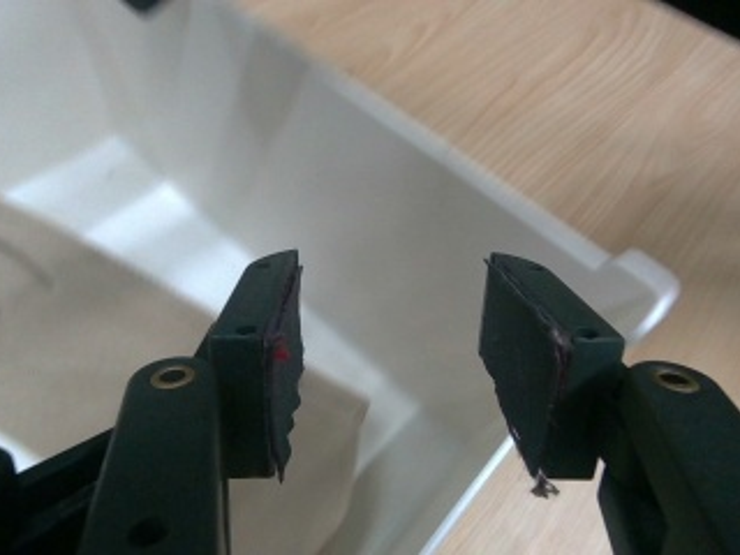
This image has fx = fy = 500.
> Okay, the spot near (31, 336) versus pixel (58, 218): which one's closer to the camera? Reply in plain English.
Of pixel (58, 218) and the spot near (31, 336), the one nearer the lens is the spot near (31, 336).
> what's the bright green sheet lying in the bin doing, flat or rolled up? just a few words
it's beige, not green, and lies flat
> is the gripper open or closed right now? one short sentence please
the gripper is open, with a clear gap between its two fingers.
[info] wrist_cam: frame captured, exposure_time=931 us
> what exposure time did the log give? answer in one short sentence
the logged exposure time was 931 us.
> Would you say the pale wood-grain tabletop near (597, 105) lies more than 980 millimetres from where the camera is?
No
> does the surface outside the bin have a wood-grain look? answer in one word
yes
